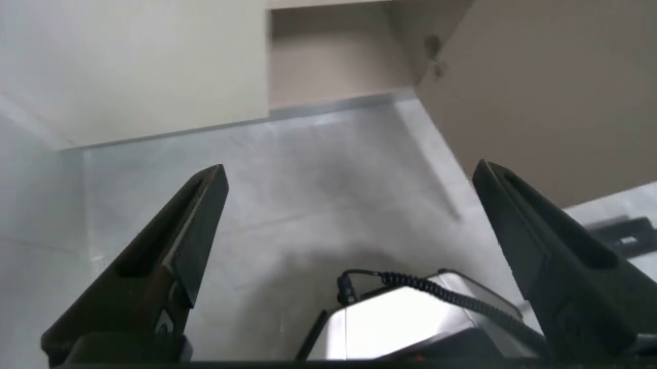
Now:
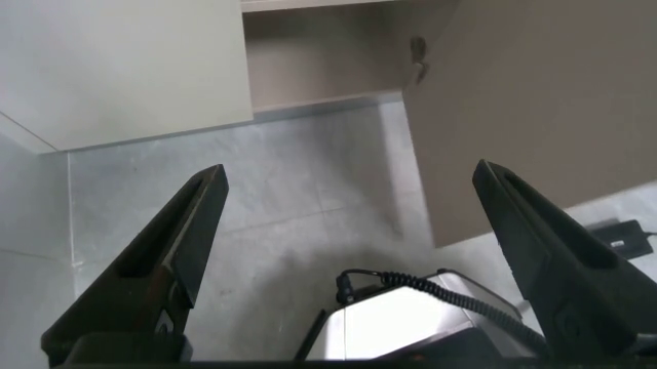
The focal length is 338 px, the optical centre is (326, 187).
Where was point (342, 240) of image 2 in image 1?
[355, 237]
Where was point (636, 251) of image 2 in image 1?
[647, 248]
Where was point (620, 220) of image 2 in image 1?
[630, 217]
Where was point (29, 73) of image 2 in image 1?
[55, 68]
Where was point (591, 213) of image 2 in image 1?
[602, 210]
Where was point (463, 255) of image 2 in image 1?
[475, 253]
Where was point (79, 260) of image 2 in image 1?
[98, 255]
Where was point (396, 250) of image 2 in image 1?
[409, 247]
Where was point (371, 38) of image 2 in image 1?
[384, 36]
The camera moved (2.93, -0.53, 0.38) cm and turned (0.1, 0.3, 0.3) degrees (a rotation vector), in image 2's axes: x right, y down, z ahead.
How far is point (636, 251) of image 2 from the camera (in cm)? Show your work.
Match in image 1: (647, 248)
Lens distortion: small
With the camera's turn undone = (647, 248) rotated by (-0.1, -0.3, -0.3) degrees = (644, 247)
Shift in x = 644 − 636 = 8 px, too small to triangulate
Estimated depth ≈ 89.1 cm
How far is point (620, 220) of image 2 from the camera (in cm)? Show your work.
Match in image 1: (630, 217)
Lens distortion: small
With the camera's turn undone = (630, 217) rotated by (-0.1, -0.3, -0.3) degrees = (627, 216)
Shift in x = 627 − 620 = 7 px, too small to triangulate
Estimated depth ≈ 95.5 cm
